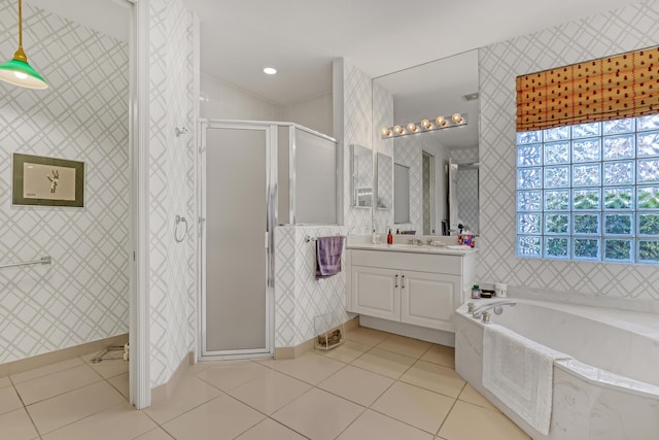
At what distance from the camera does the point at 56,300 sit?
244 centimetres

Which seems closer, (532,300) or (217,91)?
(532,300)

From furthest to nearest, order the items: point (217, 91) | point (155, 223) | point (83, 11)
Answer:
1. point (217, 91)
2. point (83, 11)
3. point (155, 223)

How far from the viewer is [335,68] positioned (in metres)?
3.18

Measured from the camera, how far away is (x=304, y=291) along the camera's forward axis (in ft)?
8.64

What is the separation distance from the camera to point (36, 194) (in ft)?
7.70

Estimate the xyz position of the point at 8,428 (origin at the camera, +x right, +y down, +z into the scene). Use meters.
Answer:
(-1.77, 1.15, 1.64)

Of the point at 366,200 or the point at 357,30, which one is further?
the point at 366,200

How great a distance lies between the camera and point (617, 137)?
7.72 ft

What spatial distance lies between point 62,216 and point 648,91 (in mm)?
4688

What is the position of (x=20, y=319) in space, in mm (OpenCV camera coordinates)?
(-2350, 759, 2258)

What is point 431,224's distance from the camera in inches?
125

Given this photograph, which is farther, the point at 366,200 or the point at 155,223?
the point at 366,200

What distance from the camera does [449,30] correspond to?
259 centimetres

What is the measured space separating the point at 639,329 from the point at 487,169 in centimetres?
158

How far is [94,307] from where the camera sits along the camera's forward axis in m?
2.65

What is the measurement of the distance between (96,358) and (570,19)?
15.9 ft

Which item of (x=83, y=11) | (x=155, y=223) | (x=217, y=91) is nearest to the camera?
(x=155, y=223)

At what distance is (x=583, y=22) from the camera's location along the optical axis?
2.44 meters

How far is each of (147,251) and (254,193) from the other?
961 millimetres

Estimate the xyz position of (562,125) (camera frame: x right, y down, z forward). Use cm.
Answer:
(197, -80, 251)

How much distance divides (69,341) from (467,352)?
3211mm

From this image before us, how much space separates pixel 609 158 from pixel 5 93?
4.64 metres
